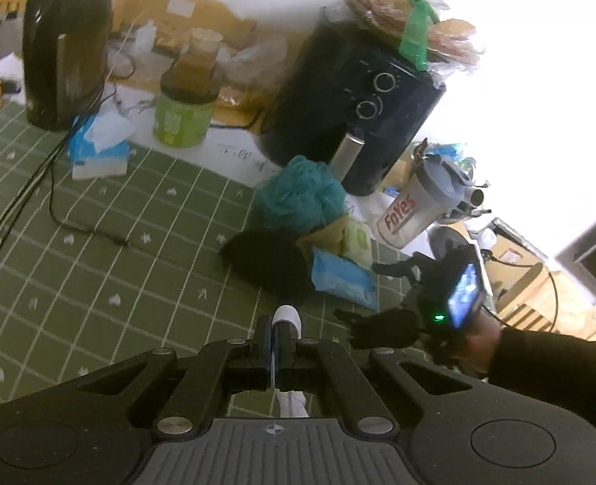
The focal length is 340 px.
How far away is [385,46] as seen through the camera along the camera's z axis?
0.411 metres

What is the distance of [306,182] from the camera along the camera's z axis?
1.468 ft

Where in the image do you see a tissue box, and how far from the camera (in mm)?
[99, 148], 404 mm

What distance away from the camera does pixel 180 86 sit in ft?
1.404

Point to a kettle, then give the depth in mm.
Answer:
(65,48), 338 mm

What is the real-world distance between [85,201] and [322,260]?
0.337m

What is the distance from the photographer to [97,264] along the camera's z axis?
35.4 cm

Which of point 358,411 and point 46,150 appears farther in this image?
point 46,150

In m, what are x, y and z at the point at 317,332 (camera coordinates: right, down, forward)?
(0.026, 0.116, 0.431)

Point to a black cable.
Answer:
(26,198)

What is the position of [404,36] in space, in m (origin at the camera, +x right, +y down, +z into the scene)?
(0.123, -0.228, 0.315)

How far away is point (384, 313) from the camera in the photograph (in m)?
0.376

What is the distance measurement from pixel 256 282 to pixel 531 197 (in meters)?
0.964

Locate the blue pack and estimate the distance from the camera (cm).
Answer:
(343, 281), 47.5 cm

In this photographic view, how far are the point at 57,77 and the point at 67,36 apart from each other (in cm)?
6.9

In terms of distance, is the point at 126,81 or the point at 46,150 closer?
the point at 46,150

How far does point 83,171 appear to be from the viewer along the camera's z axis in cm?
39.8

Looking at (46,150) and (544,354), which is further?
(46,150)

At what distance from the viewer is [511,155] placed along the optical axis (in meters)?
0.831

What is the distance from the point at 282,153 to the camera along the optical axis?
0.566m

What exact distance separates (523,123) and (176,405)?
1.022 meters

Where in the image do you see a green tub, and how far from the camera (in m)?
(181,121), 0.465 m
